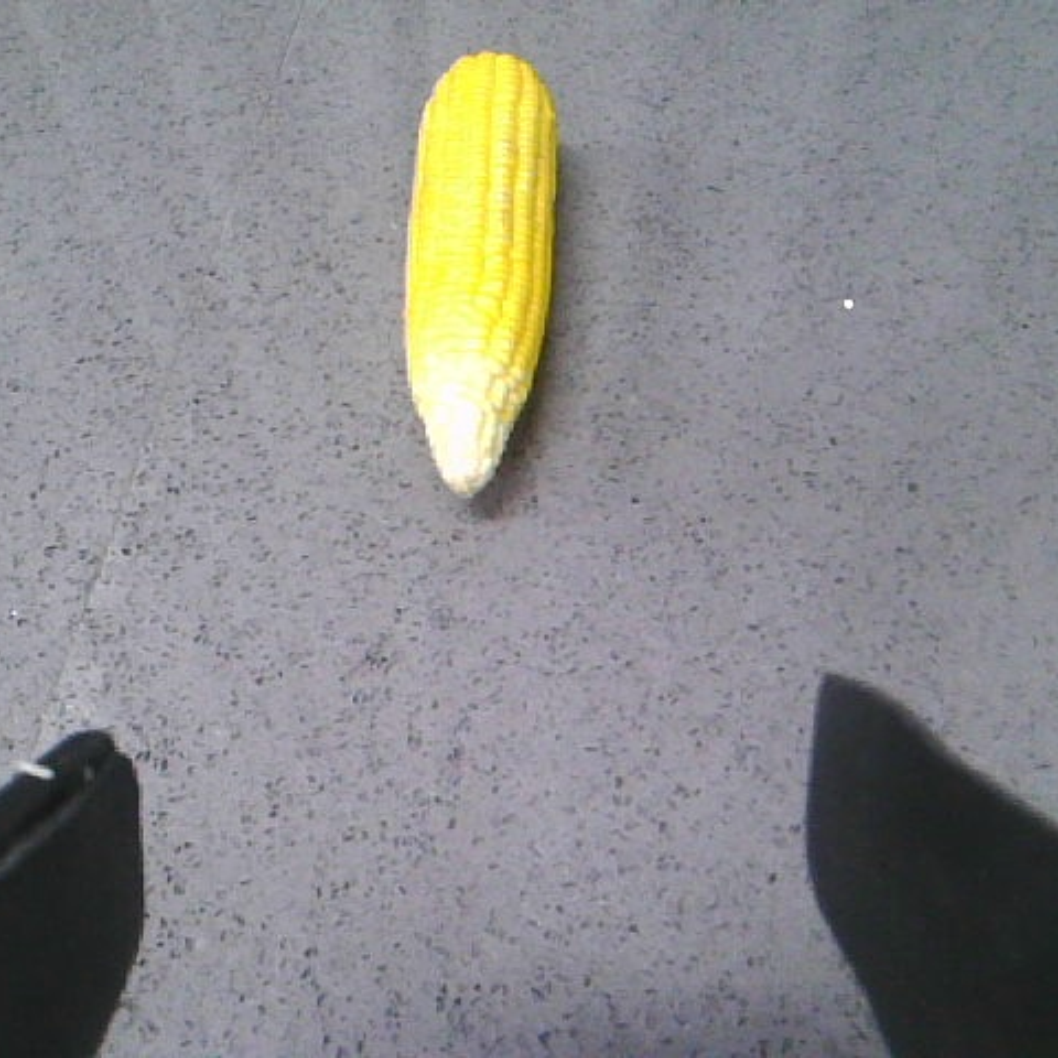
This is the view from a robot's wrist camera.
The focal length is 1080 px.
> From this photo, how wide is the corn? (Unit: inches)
1.8 inches
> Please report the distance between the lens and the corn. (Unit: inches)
13.8 inches
